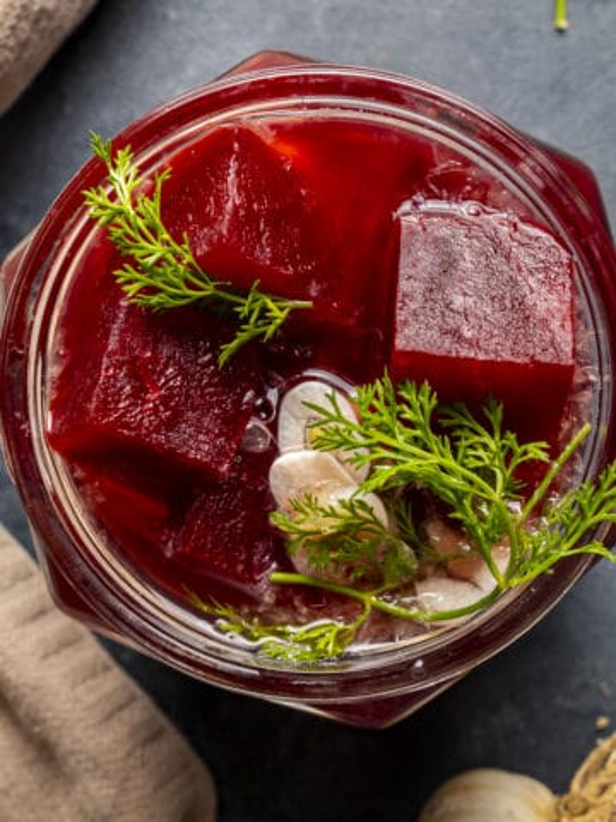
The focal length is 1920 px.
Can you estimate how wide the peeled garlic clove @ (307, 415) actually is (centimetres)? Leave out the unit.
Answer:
1.2
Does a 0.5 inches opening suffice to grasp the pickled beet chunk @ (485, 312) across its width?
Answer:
no
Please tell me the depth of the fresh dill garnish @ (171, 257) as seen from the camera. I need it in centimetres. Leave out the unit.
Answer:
26.5
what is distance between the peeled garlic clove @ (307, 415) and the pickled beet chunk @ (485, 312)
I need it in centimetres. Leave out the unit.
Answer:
3.0
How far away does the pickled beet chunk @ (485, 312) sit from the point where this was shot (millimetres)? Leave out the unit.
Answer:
265
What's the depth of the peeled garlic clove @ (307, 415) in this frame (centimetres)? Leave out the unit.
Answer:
27.6
